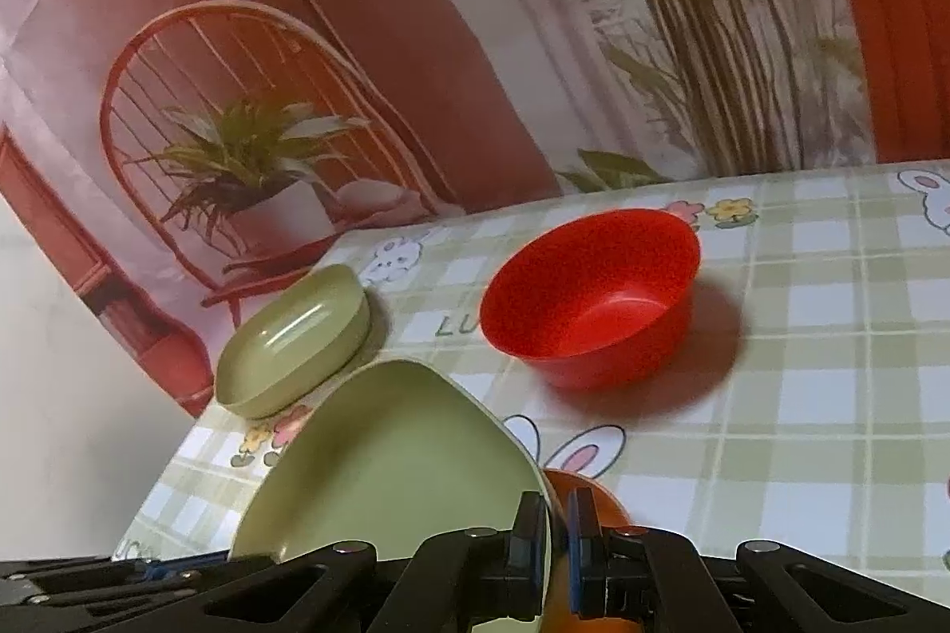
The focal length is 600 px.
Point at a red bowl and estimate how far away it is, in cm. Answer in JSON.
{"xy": [589, 305], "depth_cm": 34.8}
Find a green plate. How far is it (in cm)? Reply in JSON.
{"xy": [314, 326], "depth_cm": 48.9}
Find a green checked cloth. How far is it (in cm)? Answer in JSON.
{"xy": [864, 355], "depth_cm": 25.5}
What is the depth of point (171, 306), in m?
0.773
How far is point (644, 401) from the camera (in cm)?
29.1
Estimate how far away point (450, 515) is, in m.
0.185
